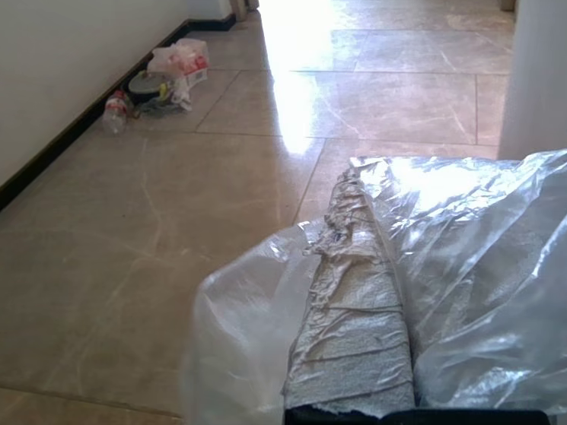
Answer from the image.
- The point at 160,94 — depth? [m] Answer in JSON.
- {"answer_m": 1.55}
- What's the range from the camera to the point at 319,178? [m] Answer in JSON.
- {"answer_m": 1.24}
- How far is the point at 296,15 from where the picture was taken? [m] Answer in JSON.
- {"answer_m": 2.13}
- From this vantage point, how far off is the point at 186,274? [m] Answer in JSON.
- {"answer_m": 1.06}
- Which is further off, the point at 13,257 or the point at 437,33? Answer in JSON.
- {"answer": "point at 437,33"}
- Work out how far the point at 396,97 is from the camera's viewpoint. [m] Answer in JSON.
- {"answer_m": 1.49}
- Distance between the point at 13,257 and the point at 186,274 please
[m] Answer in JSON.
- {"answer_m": 0.43}
